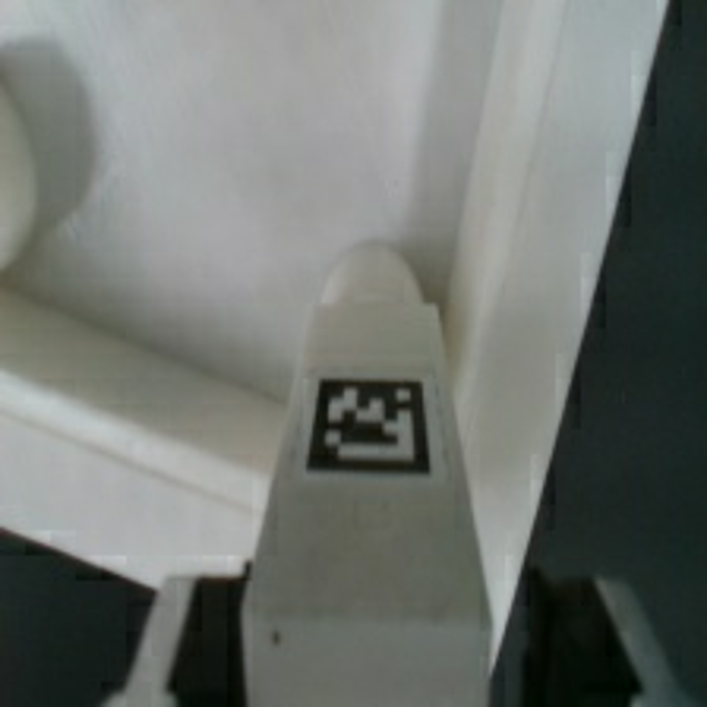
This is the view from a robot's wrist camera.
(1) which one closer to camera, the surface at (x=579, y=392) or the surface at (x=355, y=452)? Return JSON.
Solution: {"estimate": "surface at (x=355, y=452)"}
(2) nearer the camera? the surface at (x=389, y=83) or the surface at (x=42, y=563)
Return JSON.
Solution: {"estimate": "surface at (x=389, y=83)"}
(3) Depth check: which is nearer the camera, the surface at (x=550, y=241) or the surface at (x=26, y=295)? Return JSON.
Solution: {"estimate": "surface at (x=550, y=241)"}
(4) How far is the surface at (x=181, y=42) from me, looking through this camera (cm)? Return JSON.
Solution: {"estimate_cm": 13.5}
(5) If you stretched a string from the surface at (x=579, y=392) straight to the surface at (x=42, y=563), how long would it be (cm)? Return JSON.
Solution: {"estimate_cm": 18.3}
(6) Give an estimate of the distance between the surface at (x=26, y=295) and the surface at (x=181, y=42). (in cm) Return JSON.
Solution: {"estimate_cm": 6.7}
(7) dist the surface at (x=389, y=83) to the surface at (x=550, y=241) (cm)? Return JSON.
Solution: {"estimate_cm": 4.9}
